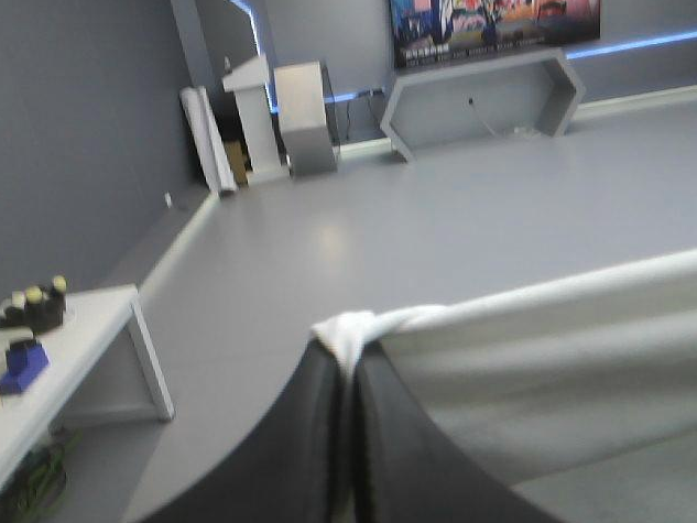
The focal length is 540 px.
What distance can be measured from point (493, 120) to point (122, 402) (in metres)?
2.621

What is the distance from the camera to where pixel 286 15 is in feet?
10.116

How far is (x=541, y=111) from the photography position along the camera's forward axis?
3.279 metres

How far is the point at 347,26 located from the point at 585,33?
4.395 feet

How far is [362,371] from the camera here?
0.331 feet

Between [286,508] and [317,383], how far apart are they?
0.112 ft

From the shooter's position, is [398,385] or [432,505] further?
[398,385]

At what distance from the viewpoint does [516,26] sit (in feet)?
9.906

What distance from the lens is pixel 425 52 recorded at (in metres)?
3.078

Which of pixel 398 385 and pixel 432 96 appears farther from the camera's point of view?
pixel 432 96

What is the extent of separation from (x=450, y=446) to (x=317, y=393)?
0.97 inches

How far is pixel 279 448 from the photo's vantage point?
77 millimetres

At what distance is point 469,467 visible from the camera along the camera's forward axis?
0.239ft

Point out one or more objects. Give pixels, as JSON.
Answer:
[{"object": "T-shirt", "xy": [545, 349]}]

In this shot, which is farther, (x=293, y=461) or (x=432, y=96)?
(x=432, y=96)

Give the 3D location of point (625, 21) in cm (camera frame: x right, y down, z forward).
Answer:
(155.4, -134.9, 303.8)

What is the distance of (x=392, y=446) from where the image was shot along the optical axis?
0.254ft

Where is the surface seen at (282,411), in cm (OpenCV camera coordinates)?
(-1.1, 2.4, 8.8)
